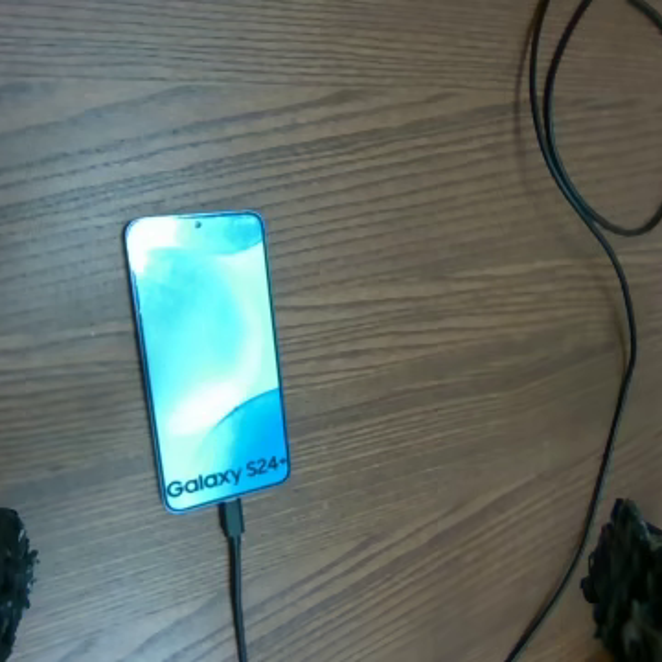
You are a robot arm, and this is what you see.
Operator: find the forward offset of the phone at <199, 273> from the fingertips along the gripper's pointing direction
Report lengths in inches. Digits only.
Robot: 9.0
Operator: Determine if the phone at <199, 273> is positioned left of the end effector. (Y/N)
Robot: Y
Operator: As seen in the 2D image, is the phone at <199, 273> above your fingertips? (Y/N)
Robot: Y
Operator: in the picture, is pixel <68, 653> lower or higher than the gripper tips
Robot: lower
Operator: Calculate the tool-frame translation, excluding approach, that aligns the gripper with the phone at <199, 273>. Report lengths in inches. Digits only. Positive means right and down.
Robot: -2.5, 1.6
